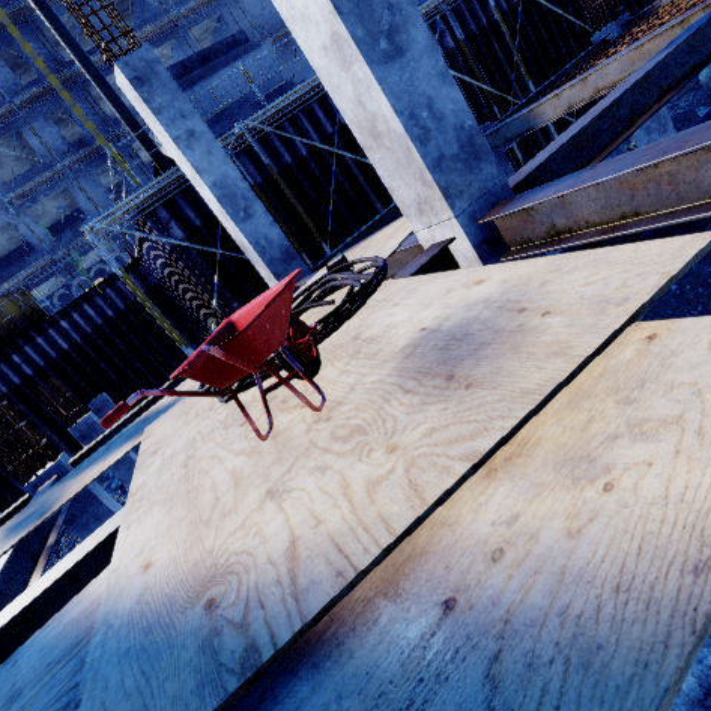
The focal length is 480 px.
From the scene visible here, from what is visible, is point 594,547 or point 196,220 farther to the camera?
point 196,220

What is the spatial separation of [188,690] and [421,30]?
417 cm

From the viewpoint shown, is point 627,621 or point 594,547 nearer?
point 627,621

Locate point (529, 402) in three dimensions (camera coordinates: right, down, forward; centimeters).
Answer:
(48, 13, 133)

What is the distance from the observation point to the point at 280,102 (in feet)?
38.4

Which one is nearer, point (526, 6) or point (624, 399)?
point (624, 399)

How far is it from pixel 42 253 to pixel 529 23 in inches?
1172

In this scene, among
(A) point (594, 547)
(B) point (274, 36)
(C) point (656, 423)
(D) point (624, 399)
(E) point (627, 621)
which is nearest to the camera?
(E) point (627, 621)

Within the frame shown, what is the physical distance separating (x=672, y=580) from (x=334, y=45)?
3.90m

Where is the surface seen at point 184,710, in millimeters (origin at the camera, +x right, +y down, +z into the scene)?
(-415, 860, 1109)

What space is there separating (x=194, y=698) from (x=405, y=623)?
568mm

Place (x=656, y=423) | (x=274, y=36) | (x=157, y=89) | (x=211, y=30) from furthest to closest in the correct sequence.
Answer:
(x=211, y=30) → (x=274, y=36) → (x=157, y=89) → (x=656, y=423)

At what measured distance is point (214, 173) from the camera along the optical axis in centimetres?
788

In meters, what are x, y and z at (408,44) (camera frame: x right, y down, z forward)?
(0.38, -2.24, 3.62)

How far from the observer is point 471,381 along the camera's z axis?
162 cm

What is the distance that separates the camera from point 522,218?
148 inches

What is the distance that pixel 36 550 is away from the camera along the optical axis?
200 inches

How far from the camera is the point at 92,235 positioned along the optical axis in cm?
961

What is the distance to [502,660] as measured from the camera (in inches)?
33.0

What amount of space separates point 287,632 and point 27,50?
124ft

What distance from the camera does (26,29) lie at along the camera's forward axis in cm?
3027

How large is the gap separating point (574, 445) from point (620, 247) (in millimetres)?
967

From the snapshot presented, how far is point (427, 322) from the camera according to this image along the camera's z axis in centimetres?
238
